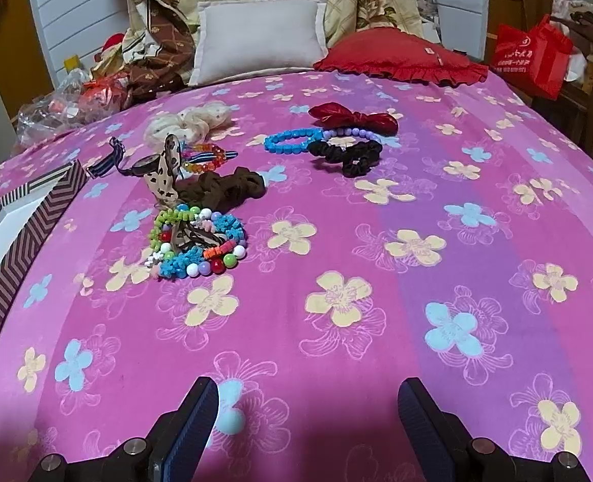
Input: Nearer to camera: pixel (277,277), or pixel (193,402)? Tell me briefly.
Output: Closer: pixel (193,402)
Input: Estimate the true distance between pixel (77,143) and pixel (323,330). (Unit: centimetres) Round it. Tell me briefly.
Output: Close to 71 cm.
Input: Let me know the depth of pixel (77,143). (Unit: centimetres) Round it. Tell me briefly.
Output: 57 cm from the camera.
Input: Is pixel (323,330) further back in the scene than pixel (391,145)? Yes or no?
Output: No
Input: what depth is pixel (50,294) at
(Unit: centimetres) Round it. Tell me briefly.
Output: It's 22 cm away.
